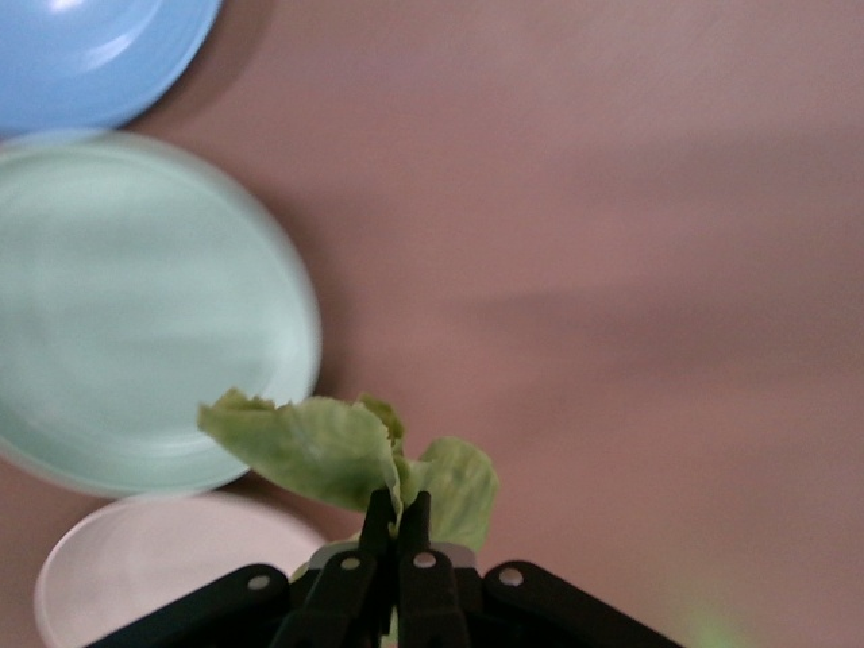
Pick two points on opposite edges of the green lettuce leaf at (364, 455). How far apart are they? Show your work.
Real size ~ 9.9 cm
Edge pixels: (212, 405), (495, 499)
Size in the image = sqrt((495 - 212)**2 + (499 - 405)**2) = 298 px
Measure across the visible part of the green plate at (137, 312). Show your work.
Real size ~ 19.0 cm
Edge pixels: (160, 143), (160, 492)
Size in the image = 492 - 143 = 349 px
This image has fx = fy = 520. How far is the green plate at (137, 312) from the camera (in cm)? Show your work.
Depth = focal length * real size / size in the image = 520 * 19.0 / 349 = 28.3 cm
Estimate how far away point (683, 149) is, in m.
0.269
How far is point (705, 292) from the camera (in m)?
0.299
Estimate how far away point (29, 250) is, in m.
0.250
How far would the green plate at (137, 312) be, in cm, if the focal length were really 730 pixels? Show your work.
Depth = focal length * real size / size in the image = 730 * 19.0 / 349 = 39.7 cm
